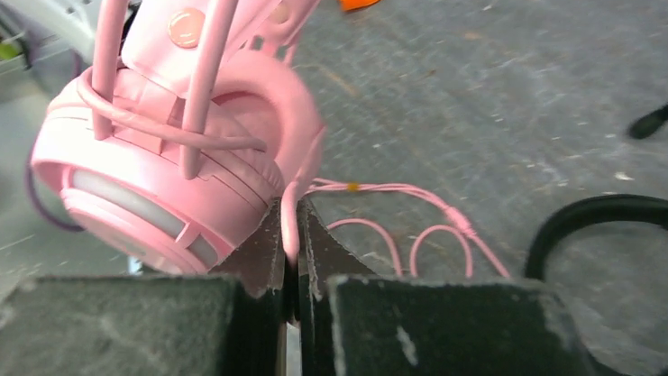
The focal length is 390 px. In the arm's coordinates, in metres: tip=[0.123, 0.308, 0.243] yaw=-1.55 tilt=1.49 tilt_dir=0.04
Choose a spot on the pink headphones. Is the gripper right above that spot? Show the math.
Pink headphones: pixel (180, 137)
Where the gripper would land: (350, 326)
Error right in the image: about -0.026 m
Error up in the image: about 0.004 m
Image right, in the arm's axes = (cos(yaw), sin(yaw)) = (cos(-1.55), sin(-1.55)) = (0.021, -1.000)
Image up, in the arm's axes = (-sin(yaw), cos(yaw)) = (1.000, 0.021)
Move = error right * image right + error up * image up = -0.026 * (0.021, -1.000) + 0.004 * (1.000, 0.021) = (0.003, 0.026) m
Goal = tip + move = (0.123, 0.308) + (0.003, 0.026) = (0.126, 0.334) m
Distance to move = sqrt(0.003^2 + 0.026^2) = 0.026 m
Lined up (within 0.02 m)? 0.026 >= 0.02, so no
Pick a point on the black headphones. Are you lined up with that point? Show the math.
Black headphones: pixel (592, 211)
Where the gripper would land: (350, 326)
Error right in the image: about 0.207 m
Error up in the image: about 0.073 m
Image right, in the arm's axes = (cos(yaw), sin(yaw)) = (cos(-1.55), sin(-1.55)) = (0.021, -1.000)
Image up, in the arm's axes = (-sin(yaw), cos(yaw)) = (1.000, 0.021)
Move = error right * image right + error up * image up = 0.207 * (0.021, -1.000) + 0.073 * (1.000, 0.021) = (0.077, -0.205) m
Goal = tip + move = (0.123, 0.308) + (0.077, -0.205) = (0.200, 0.103) m
Distance to move = sqrt(0.077^2 + (-0.205)^2) = 0.219 m
Lined up (within 0.02 m)? 0.219 >= 0.02, so no
